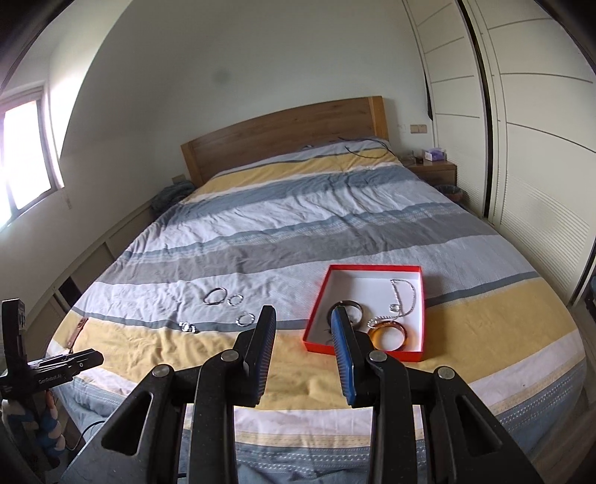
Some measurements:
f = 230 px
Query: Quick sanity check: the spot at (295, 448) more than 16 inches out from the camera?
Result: no
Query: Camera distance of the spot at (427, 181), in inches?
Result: Maybe 61.5 inches.
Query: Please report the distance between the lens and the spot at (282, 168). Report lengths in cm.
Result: The spot at (282, 168) sits about 153.4 centimeters away.
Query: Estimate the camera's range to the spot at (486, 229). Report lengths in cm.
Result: It's about 53.8 centimeters away.
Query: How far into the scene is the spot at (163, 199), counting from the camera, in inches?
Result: Somewhere near 72.8 inches.
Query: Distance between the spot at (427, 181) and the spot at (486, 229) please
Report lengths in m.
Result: My estimate is 1.212 meters.
